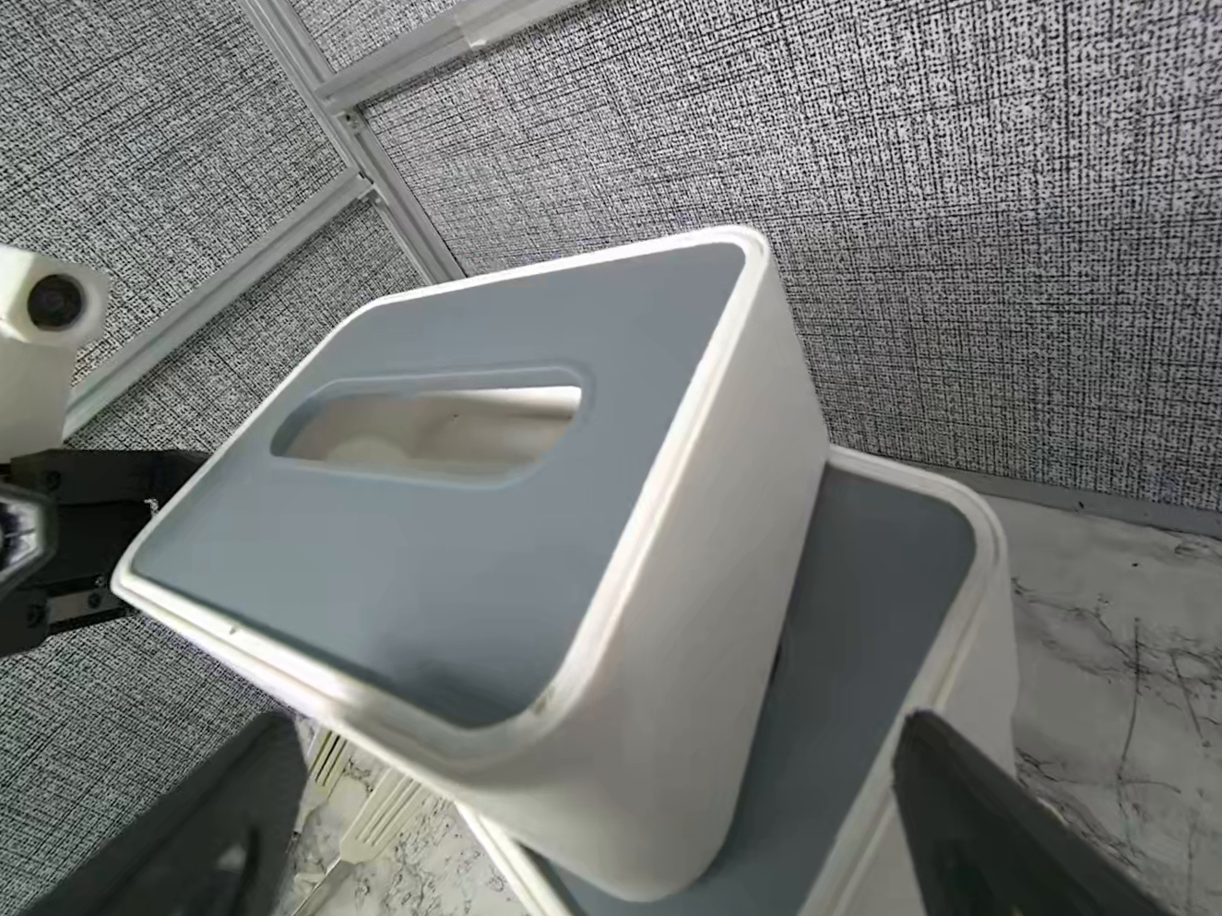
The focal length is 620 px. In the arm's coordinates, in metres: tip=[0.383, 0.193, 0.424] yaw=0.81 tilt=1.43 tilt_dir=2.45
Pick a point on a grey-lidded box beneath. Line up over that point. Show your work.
Grey-lidded box beneath: at (898, 633)
Where the gripper would land: (605, 755)
Error right in the picture ≈ 0.049 m
Error up in the picture ≈ 0.030 m
Picture right, in the arm's axes = (cos(yaw), sin(yaw)) = (cos(0.81), sin(0.81)) = (0.689, 0.724)
Picture up, in the arm's axes = (-sin(yaw), cos(yaw)) = (-0.724, 0.689)
Move = error right · picture right + error up · picture up = 0.049 · (0.689, 0.724) + 0.030 · (-0.724, 0.689) = (0.012, 0.056) m
Target = tip + move = (0.383, 0.193) + (0.012, 0.056) = (0.395, 0.249) m
Length of the move = √(0.012² + 0.056²) = 0.057 m
Lined up before the move (within 0.02 m)? 0.057 ≥ 0.02, so no
